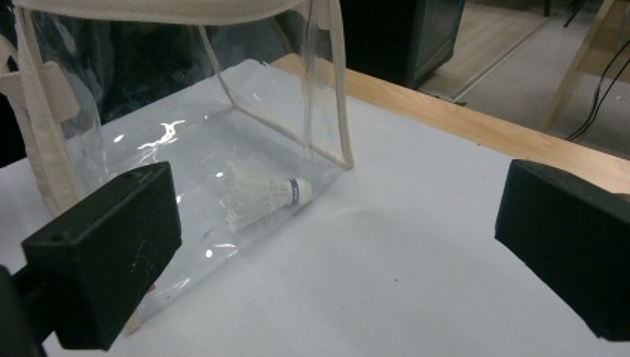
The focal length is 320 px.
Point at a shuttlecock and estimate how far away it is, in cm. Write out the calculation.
Position in the image: (260, 192)
Edges: (226, 196), (308, 201)
Apparent size = sqrt((308 - 226)^2 + (201 - 196)^2) = 82 px
Actual size ≈ 8.4 cm
Distance from the camera = focal length * actual size / apparent size = 320 * 8.4 / 82 = 32.8 cm
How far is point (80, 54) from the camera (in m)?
0.309
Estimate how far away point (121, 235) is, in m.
0.065
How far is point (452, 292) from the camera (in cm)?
24.2
